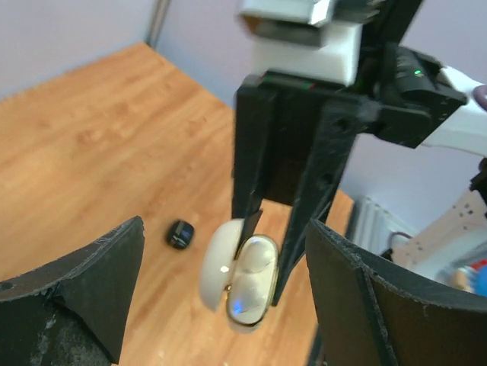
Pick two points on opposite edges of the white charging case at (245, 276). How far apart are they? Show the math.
Actual size ≈ 4.0 cm
Edge pixels: (202, 267), (275, 283)
Size in the image = sqrt((275 - 202)^2 + (283 - 267)^2) = 75 px
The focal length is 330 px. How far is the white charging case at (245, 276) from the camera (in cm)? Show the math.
Depth = focal length * actual size / size in the image = 330 * 4.0 / 75 = 17.6 cm
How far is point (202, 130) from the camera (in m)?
0.773
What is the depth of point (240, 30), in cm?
79.2
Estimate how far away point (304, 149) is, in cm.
20.4
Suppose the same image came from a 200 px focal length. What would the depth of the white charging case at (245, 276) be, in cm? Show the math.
Depth = focal length * actual size / size in the image = 200 * 4.0 / 75 = 10.7 cm
